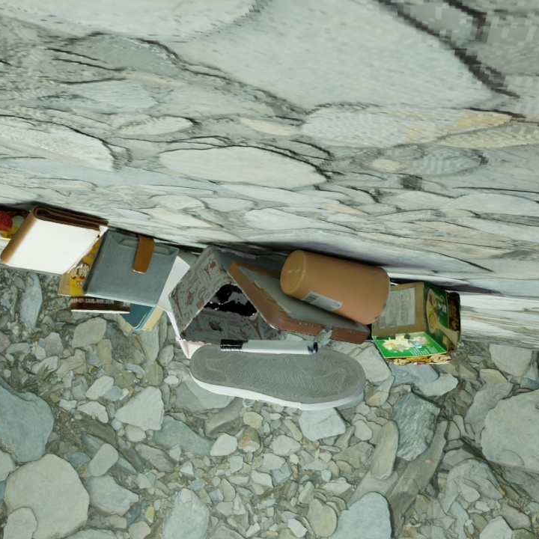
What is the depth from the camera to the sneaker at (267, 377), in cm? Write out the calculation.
Edge pixels: (190, 372), (366, 378)
True size across the view ≈ 24.8 cm
Size in the image = √((366 − 190)² + (378 − 372)²) = 176 px
Focal length ≈ 690 px
Distance = focal length × true size ÷ size in the image = 690 × 24.8 ÷ 176 = 97.2 cm
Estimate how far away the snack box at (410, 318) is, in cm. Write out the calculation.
Edge pixels: (371, 325), (460, 325)
True size across the view ≈ 13.4 cm
Size in the image = 460 − 371 = 89 px
Distance = focal length × true size ÷ size in the image = 690 × 13.4 ÷ 89 = 103.9 cm
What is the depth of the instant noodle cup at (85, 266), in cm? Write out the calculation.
Edge pixels: (99, 240), (99, 313)
True size across the view ≈ 11.4 cm
Size in the image = 313 − 240 = 73 px
Distance = focal length × true size ÷ size in the image = 690 × 11.4 ÷ 73 = 107.8 cm
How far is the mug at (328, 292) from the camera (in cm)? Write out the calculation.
Edge pixels: (284, 262), (387, 301)
True size across the view ≈ 14.0 cm
Size in the image = √((387 − 284)² + (301 − 262)²) = 110 px
Distance = focal length × true size ÷ size in the image = 690 × 14.0 ÷ 110 = 87.8 cm
